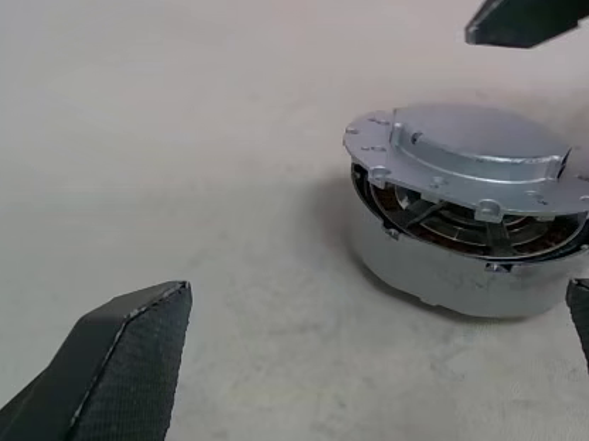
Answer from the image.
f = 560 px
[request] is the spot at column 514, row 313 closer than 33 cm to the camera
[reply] Yes.
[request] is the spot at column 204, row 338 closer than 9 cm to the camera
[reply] No.
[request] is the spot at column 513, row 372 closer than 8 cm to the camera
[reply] No.
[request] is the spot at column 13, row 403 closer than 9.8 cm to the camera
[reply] Yes.
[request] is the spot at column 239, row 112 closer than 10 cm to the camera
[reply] No.
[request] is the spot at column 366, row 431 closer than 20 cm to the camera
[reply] Yes.
